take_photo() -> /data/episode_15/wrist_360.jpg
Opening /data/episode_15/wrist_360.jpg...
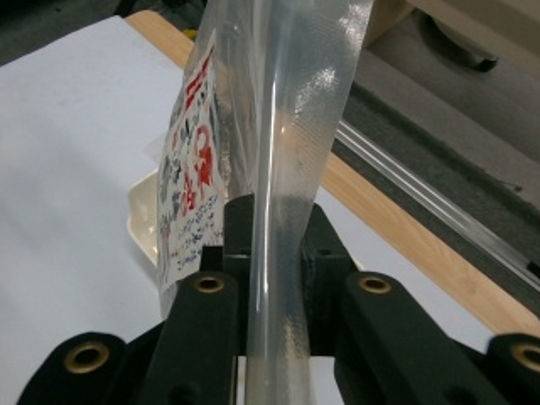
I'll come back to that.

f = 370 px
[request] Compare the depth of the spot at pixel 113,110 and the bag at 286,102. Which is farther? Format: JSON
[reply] {"value": "spot at pixel 113,110"}
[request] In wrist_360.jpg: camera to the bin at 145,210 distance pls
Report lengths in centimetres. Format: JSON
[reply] {"value_cm": 39.9}
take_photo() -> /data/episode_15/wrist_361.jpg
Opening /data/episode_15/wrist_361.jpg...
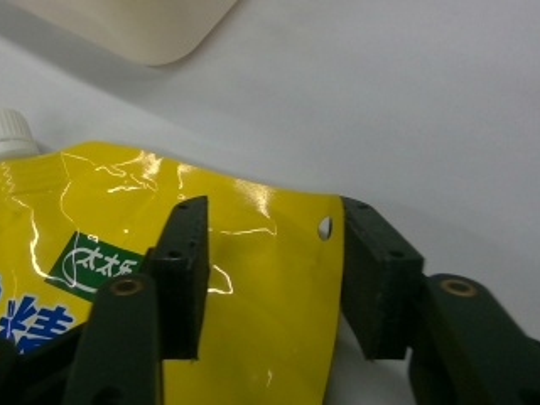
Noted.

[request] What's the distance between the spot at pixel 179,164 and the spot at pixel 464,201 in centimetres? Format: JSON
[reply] {"value_cm": 9.1}
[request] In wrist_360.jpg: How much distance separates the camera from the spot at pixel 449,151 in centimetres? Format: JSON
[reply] {"value_cm": 140.7}
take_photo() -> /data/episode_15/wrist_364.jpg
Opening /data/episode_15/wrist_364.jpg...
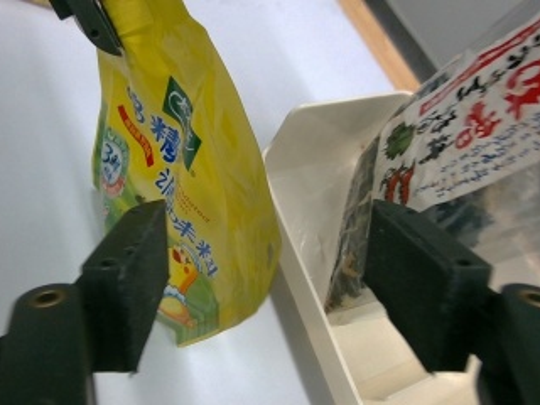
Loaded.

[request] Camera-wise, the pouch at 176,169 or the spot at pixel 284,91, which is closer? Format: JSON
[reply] {"value": "pouch at 176,169"}
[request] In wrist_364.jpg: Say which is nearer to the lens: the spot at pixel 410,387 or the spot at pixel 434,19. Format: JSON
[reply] {"value": "spot at pixel 410,387"}
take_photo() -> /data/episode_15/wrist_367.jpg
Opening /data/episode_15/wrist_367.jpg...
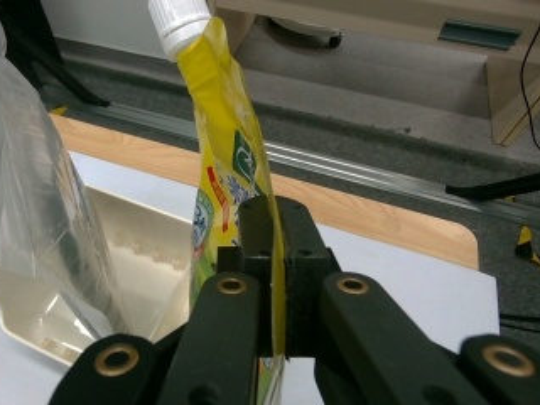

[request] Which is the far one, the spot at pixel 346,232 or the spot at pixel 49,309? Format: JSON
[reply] {"value": "spot at pixel 346,232"}
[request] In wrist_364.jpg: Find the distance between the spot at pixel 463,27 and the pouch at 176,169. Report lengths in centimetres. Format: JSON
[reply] {"value_cm": 150.3}
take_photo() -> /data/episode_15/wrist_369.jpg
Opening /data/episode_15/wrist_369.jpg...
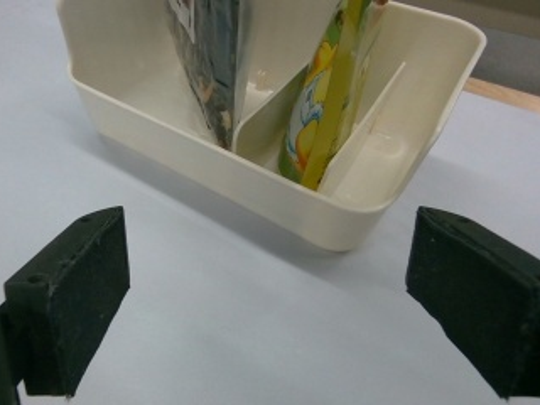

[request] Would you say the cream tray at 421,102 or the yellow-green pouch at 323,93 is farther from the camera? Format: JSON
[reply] {"value": "cream tray"}
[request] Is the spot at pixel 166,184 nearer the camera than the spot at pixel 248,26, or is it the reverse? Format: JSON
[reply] {"value": "spot at pixel 248,26"}
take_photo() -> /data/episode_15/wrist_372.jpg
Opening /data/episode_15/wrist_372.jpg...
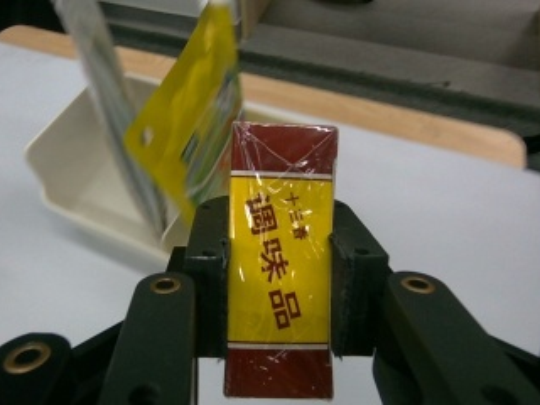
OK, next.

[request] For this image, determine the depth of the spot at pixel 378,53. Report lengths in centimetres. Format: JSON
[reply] {"value_cm": 148.0}
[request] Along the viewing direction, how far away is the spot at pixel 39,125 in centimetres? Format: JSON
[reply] {"value_cm": 43.4}
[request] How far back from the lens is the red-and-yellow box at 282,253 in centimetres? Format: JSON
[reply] {"value_cm": 8.3}
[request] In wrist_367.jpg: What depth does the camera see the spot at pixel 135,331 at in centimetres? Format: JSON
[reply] {"value_cm": 34.8}
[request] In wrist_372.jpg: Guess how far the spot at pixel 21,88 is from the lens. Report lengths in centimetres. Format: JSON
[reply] {"value_cm": 47.4}
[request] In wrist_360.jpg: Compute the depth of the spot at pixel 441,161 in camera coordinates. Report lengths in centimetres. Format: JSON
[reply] {"value_cm": 137.8}
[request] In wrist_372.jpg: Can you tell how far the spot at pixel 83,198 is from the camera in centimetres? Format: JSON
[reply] {"value_cm": 36.6}
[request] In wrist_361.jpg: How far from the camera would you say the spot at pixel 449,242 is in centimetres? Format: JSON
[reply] {"value_cm": 11.8}
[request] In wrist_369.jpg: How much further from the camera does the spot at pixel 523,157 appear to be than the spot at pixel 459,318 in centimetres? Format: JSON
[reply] {"value_cm": 21.1}
